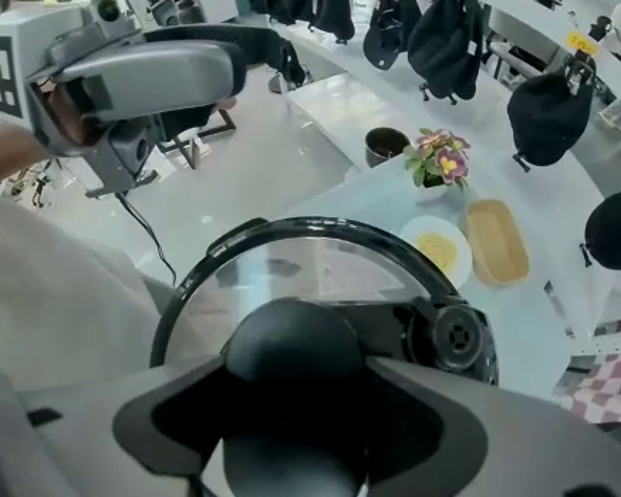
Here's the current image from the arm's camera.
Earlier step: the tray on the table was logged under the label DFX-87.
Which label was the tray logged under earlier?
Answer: The tray was logged under the label DFX-87.
distance from camera to the spot at (481, 259)? No need to be exact.
Answer: About 13 inches
the spot at (223, 202) further from lens than the spot at (211, 67)
Reply YES or NO.
Answer: YES
Of the spot at (205, 118) and the point at (290, 368), which one is farther from the camera?
Answer: The spot at (205, 118)
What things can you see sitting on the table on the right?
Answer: Potted flowers, a dark cup, a white plate with yellow contents, a tan tray
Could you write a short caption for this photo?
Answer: A wrist camera looks past a gripper toward a pale table in a workshop with black bags hanging nearby.
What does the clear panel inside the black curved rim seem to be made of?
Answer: Clear plastic or glass
